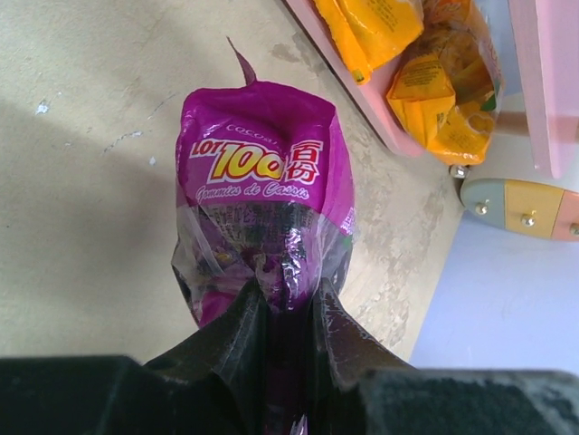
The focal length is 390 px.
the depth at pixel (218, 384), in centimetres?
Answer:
5.9 centimetres
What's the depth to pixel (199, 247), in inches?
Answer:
5.5 inches
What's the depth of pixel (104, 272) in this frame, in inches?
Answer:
10.6 inches
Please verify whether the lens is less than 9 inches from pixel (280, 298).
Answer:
yes
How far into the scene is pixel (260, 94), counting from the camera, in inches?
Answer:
5.3 inches
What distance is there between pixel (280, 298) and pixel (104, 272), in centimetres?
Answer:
19.4 centimetres
